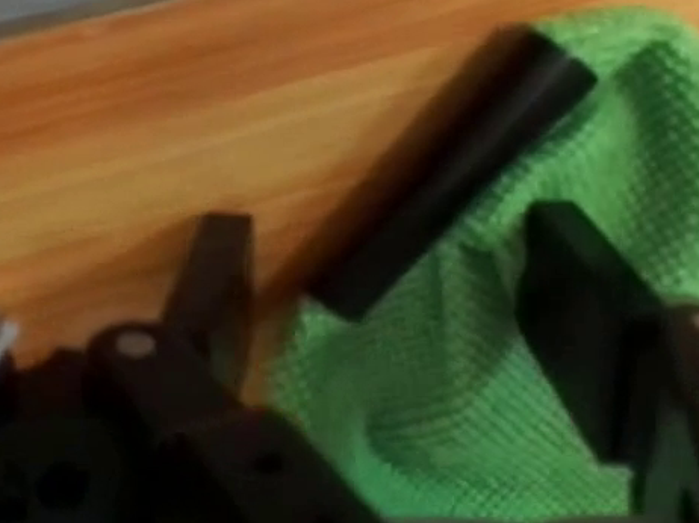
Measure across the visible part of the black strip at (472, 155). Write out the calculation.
True span ≈ 5.1 cm
Edges: (340, 313), (562, 50)
Apparent span = √((562 − 340)² + (313 − 50)²) = 344 px
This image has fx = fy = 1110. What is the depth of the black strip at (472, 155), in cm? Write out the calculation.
Depth = focal length × true span ÷ apparent span = 1110 × 5.1 ÷ 344 = 16.5 cm
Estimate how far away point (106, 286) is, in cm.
17.1
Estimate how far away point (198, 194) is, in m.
0.170
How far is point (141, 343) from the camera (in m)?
0.127
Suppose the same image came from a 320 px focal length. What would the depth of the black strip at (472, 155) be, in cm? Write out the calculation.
Depth = focal length × true span ÷ apparent span = 320 × 5.1 ÷ 344 = 4.7 cm
